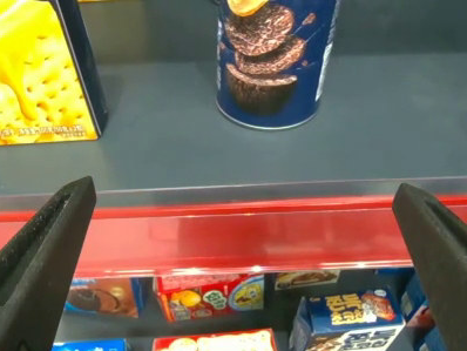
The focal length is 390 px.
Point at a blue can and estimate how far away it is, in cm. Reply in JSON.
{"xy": [275, 31], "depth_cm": 19.6}
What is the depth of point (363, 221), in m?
0.212
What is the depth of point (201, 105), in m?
0.256
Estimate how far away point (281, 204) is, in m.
0.212
